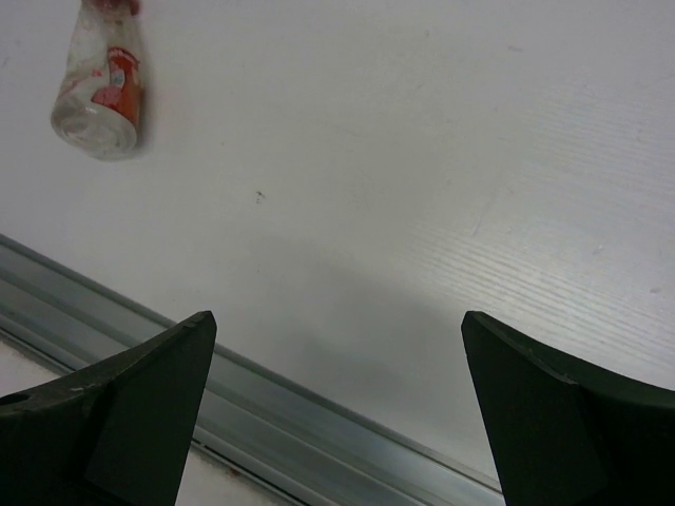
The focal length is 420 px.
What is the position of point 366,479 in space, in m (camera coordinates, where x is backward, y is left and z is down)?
(-0.277, -0.016, 0.150)

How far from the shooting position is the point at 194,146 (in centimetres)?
33.2

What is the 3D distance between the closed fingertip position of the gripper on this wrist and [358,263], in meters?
0.14

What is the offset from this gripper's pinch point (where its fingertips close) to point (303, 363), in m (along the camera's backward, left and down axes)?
(-0.145, 0.026, 0.053)

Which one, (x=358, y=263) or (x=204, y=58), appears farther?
(x=204, y=58)

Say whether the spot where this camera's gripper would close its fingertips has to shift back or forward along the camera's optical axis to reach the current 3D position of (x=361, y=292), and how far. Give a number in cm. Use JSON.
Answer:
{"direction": "forward", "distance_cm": 14.0}

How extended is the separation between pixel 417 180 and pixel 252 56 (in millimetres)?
168

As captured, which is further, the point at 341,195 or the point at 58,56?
the point at 58,56

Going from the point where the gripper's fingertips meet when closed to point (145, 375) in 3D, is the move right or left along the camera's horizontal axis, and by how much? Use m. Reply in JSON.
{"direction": "left", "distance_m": 0.045}

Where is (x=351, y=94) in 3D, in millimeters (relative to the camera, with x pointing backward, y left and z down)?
(-304, -7, -119)

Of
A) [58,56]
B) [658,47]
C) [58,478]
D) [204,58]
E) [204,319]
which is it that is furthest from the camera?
[58,56]

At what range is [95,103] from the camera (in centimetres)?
29.1

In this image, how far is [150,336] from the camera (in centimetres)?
32.7

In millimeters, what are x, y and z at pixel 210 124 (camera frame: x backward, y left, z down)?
(-330, 106, -105)

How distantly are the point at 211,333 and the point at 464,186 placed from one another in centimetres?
19.9

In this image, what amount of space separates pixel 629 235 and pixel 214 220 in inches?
11.20

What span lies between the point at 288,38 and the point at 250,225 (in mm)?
149

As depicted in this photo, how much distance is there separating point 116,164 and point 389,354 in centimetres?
27.4

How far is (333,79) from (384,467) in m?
0.28

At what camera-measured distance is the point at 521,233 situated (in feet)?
0.88

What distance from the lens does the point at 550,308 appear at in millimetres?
260

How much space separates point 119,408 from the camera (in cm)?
8.7

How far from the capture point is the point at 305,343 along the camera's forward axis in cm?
29.5

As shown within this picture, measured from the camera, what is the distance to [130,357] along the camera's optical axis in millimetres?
101

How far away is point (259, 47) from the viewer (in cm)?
32.7

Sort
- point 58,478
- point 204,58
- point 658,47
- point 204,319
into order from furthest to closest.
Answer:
1. point 204,58
2. point 658,47
3. point 204,319
4. point 58,478
